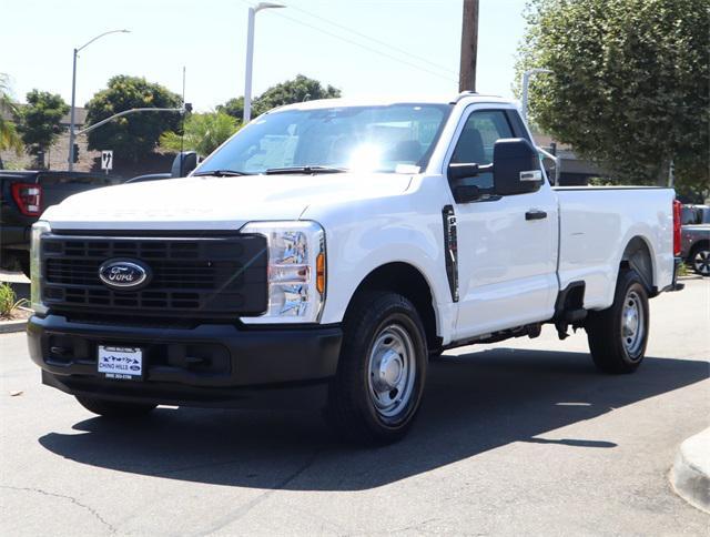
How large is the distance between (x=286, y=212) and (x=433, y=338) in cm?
164

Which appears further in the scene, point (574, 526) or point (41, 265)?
point (41, 265)

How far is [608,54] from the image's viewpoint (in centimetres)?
3328

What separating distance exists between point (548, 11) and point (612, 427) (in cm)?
3051

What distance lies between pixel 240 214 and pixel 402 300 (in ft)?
3.93

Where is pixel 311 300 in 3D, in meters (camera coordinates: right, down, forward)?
(-0.23, 0.17, 6.31)

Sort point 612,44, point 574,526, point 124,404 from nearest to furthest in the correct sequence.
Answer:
1. point 574,526
2. point 124,404
3. point 612,44

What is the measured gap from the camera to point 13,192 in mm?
15438

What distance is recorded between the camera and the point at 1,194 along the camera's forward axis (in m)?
15.5

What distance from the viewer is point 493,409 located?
8.39 m

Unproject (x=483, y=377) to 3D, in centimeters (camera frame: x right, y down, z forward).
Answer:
(110, 94, 1009)

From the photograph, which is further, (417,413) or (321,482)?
(417,413)

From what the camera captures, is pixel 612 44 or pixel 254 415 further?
pixel 612 44

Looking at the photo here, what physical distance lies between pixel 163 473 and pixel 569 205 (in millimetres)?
4158

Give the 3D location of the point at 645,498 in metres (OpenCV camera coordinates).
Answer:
(1.46, 1.16, 5.93)

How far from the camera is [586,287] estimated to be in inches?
368

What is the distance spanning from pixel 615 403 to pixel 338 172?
288 centimetres

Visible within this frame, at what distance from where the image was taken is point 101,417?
7766 mm

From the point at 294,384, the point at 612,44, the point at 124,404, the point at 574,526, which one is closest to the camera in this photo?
the point at 574,526

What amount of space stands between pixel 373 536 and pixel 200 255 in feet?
6.44

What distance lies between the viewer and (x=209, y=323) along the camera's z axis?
6.38 meters

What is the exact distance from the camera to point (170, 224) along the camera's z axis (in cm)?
643

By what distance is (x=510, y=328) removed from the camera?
8.47 m
